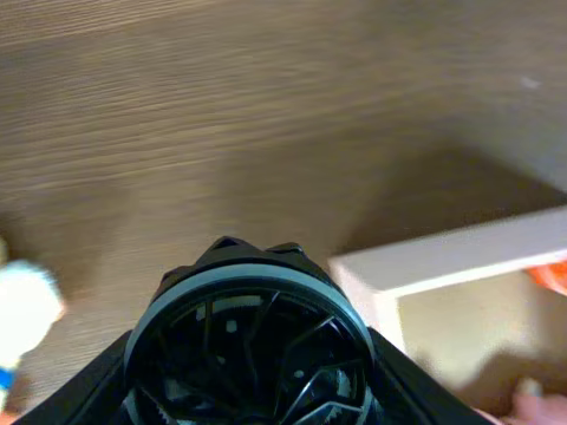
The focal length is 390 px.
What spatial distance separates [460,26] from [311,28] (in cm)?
10.4

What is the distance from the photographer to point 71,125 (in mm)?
259

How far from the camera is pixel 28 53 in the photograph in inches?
10.04

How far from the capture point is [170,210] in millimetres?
265

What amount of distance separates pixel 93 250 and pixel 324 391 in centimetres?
23.3

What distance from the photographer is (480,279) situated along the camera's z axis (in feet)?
0.923

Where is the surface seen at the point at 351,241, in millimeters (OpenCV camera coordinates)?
(47, 20, 275)

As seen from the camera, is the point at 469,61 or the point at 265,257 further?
the point at 469,61

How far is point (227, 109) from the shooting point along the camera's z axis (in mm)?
266

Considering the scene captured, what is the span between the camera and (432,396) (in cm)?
6.3

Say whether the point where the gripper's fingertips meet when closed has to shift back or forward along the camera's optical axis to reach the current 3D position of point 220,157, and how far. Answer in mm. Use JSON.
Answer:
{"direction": "forward", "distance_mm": 172}

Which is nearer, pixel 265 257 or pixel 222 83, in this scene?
pixel 265 257

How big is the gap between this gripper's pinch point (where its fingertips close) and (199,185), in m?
0.187

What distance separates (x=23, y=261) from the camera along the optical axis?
25.9cm

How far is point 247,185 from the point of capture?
269 millimetres

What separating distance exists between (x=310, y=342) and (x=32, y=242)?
0.259 m

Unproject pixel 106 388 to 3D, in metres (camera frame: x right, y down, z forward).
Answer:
(-0.032, 0.032, 0.067)

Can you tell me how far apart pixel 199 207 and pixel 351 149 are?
0.114 m

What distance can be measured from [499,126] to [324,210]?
137mm

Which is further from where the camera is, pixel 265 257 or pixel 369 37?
pixel 369 37

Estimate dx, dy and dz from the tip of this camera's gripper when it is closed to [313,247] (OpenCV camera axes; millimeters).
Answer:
(29, -9, 178)

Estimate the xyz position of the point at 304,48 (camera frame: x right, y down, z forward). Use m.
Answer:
(0.014, -0.114, 0.269)

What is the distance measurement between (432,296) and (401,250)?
0.045m

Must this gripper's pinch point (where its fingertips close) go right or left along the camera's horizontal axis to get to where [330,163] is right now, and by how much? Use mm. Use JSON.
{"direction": "right", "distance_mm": 40}

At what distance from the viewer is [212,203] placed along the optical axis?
267 millimetres
